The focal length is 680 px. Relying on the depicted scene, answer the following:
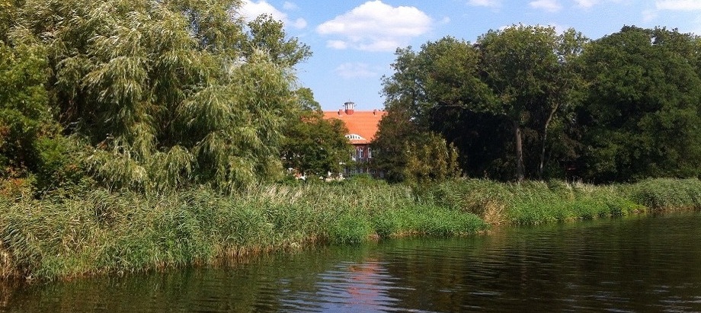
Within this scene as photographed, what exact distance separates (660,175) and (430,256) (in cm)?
3563

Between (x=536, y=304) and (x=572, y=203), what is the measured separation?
78.8 feet

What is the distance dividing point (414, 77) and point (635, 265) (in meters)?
52.2

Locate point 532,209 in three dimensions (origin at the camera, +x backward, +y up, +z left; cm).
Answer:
(-3212, -252, -861)

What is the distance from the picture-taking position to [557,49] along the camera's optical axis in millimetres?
48219

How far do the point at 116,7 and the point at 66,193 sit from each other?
20.8 ft

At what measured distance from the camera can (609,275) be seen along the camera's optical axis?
53.8 ft

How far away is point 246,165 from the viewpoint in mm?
21297

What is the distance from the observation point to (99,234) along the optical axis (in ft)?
51.4

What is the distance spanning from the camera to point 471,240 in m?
24.2

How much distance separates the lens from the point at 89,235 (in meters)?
15.5

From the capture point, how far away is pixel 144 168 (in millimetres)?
18922

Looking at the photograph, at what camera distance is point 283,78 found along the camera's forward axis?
78.1 feet

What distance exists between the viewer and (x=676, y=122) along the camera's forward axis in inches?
1939

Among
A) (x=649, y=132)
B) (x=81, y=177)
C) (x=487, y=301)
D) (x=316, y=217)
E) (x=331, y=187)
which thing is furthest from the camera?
(x=649, y=132)

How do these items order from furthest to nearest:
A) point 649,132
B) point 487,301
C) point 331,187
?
point 649,132, point 331,187, point 487,301

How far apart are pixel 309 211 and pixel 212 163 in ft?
10.9

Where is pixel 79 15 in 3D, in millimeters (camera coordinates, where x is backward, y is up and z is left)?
(-20359, 4214, 8098)

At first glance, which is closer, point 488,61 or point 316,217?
point 316,217

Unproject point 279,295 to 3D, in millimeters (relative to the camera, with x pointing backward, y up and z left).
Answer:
(-13711, -2792, 1434)

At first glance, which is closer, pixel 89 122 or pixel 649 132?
pixel 89 122

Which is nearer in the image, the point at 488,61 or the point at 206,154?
the point at 206,154

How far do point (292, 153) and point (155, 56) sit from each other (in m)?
27.1
